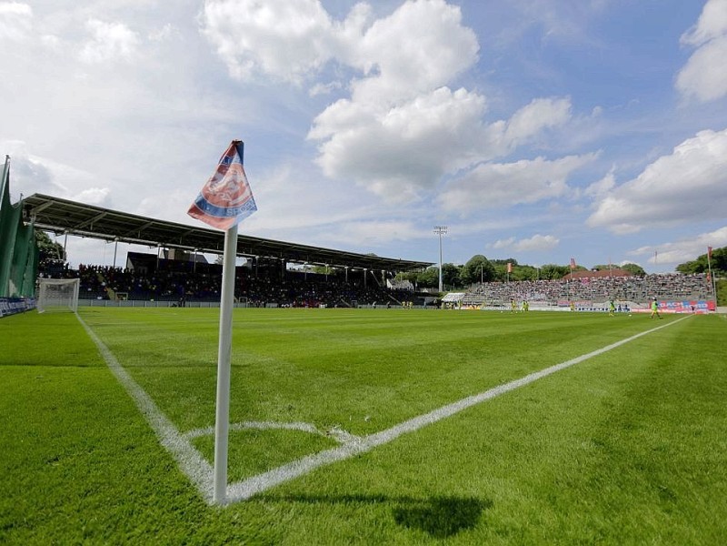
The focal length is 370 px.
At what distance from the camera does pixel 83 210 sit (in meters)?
35.5

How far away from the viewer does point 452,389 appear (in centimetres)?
475

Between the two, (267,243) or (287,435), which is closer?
(287,435)

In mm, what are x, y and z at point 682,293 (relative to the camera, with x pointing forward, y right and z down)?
(55656, 47953, 3070)

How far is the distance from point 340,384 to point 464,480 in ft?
9.10

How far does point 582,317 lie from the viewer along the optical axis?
98.6 feet

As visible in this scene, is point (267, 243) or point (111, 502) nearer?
point (111, 502)

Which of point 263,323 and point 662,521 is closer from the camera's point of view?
point 662,521

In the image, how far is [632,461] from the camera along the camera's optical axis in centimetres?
273

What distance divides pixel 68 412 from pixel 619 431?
16.9 feet

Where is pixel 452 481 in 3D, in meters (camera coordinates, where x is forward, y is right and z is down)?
(2.41, 0.58, 1.36)

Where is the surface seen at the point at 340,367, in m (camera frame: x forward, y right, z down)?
(6.22, -0.39, 1.58)

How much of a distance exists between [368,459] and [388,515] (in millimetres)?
696

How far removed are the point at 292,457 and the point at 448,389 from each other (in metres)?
2.62

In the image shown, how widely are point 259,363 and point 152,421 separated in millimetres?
3131

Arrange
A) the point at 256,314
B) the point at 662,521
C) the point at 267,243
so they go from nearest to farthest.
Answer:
the point at 662,521, the point at 256,314, the point at 267,243

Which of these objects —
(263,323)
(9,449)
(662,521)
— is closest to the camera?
(662,521)

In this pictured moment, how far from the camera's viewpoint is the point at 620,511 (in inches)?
83.0

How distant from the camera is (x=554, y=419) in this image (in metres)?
3.65

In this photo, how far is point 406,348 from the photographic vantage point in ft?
28.5

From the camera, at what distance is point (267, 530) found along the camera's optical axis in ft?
6.30

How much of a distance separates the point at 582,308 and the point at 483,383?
191ft

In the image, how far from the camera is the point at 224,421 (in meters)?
2.27
